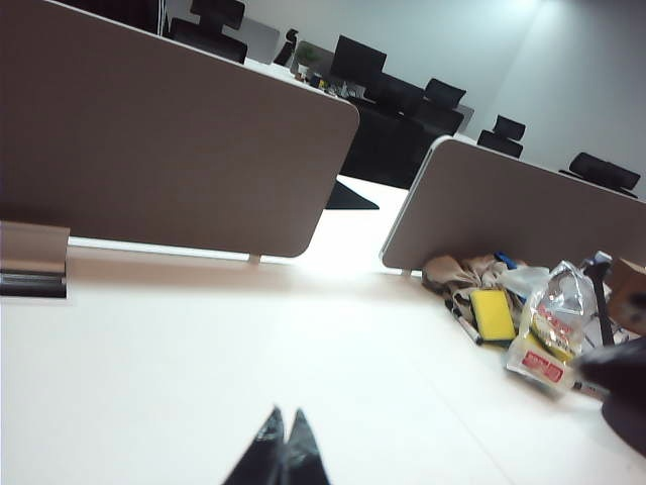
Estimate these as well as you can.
Input: Is pixel (433, 91) set back farther from the camera than pixel (150, 296)? Write 1 for yes and 0 for no.
Output: 1
Input: The plastic packet at pixel (555, 323) is how far from the camera? No need to be exact. If it isn't there, say 'N/A'.
Output: Roughly 906 mm.
